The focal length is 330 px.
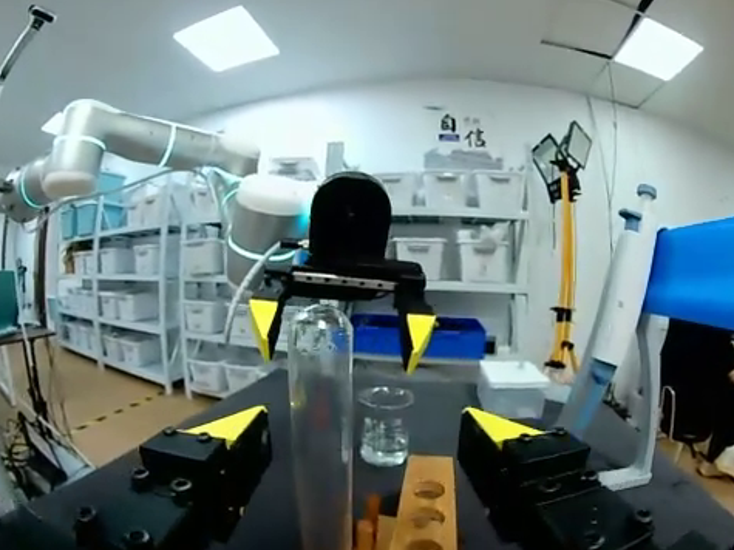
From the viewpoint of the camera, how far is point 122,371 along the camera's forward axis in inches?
96.02

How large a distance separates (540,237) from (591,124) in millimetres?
1170

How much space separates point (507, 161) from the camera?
7.178 ft

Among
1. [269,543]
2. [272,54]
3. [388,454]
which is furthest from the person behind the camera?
[272,54]

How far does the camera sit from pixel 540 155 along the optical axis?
1770 millimetres

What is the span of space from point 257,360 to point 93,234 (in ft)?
7.59

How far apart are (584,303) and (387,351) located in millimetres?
1526

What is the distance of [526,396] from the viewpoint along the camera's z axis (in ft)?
1.45

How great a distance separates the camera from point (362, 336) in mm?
1806

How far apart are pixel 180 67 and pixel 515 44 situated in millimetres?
2572

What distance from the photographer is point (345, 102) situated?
8.078ft

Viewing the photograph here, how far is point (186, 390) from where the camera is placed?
7.035 ft

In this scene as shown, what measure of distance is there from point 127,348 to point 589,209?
13.263 feet

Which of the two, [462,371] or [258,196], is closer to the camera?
[258,196]

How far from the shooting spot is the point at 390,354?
5.836 feet

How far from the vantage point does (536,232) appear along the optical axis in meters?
2.12

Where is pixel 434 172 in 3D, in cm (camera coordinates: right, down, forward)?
(39.6, -60.6, 182.4)

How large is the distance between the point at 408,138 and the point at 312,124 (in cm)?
81.6

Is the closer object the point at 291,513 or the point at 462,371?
the point at 291,513

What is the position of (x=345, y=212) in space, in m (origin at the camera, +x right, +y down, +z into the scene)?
(-0.018, -0.052, 0.270)

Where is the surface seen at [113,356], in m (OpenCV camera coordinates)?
(-2.486, 0.746, 2.409)

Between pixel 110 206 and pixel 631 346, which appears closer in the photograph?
pixel 631 346

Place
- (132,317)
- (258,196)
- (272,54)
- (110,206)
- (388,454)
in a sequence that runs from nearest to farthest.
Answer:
(388,454) → (258,196) → (272,54) → (132,317) → (110,206)
